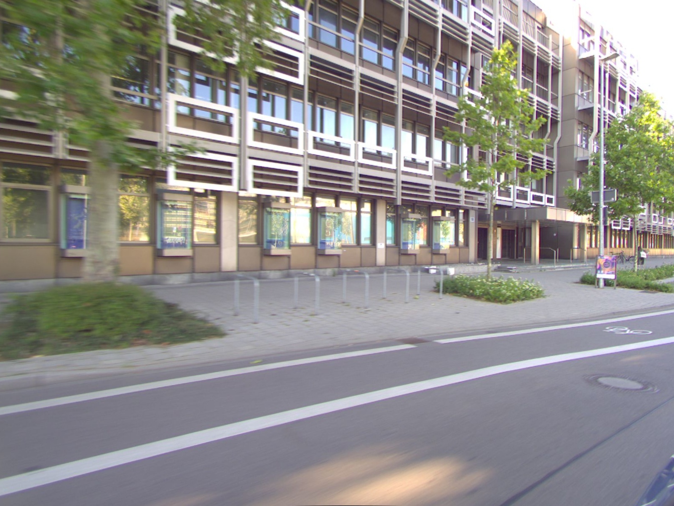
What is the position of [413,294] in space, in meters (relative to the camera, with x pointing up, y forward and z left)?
(-1.17, 12.32, -2.28)

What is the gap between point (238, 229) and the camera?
49.4ft

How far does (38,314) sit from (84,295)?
0.71 metres

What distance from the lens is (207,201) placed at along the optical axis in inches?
614

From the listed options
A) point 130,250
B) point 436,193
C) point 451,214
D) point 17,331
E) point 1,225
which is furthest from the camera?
point 451,214

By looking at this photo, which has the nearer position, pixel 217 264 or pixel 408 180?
pixel 217 264

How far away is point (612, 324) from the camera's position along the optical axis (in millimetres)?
8660

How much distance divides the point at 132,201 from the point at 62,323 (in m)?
9.49

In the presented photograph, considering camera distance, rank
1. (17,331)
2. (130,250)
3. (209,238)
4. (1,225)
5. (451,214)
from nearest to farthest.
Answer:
1. (17,331)
2. (1,225)
3. (130,250)
4. (209,238)
5. (451,214)

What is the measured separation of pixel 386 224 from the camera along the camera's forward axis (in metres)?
19.6

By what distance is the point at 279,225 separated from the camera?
52.6ft

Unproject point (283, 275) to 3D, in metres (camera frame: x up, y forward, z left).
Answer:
(-0.82, 16.25, 2.07)

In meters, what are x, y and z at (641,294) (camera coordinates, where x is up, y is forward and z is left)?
(-1.31, 13.48, -10.01)

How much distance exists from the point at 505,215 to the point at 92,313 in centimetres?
2360

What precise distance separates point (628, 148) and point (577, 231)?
16435 mm

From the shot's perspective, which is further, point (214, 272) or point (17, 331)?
point (214, 272)

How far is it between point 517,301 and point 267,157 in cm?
919

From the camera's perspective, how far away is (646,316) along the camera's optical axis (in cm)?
980

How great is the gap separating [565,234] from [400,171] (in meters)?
22.1

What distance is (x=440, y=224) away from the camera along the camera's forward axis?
22.2 m

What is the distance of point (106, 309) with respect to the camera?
648cm

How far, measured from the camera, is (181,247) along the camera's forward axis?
45.3 feet

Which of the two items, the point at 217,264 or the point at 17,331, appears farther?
the point at 217,264
